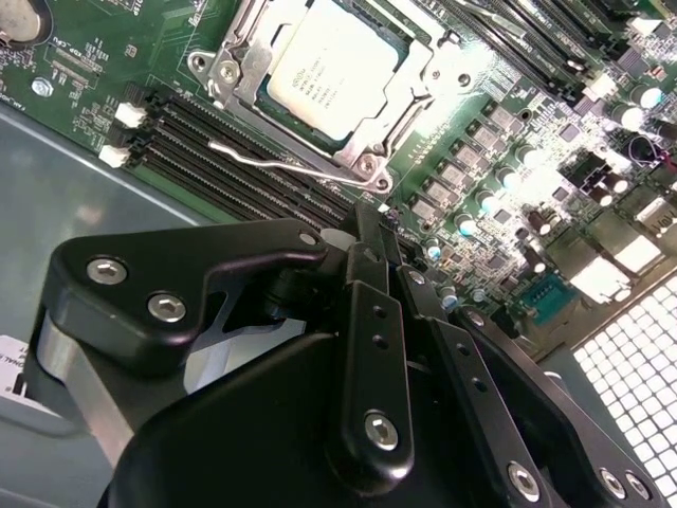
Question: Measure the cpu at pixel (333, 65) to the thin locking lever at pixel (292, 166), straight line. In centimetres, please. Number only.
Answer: 4.8

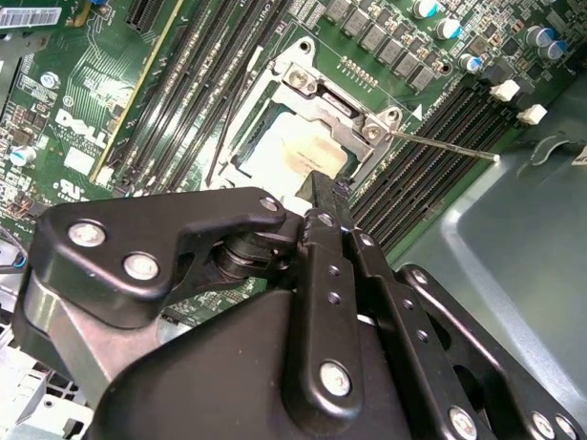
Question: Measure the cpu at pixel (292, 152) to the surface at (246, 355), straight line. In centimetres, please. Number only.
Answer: 13.8

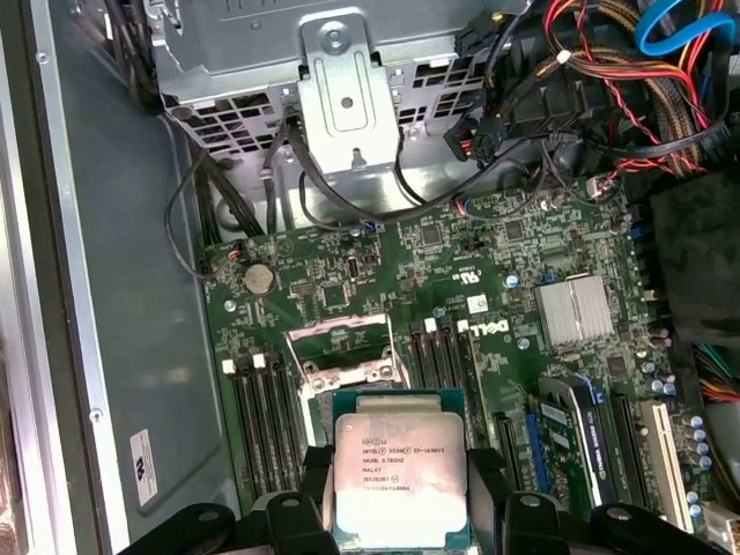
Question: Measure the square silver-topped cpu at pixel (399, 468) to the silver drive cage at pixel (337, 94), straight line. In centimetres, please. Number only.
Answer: 18.9

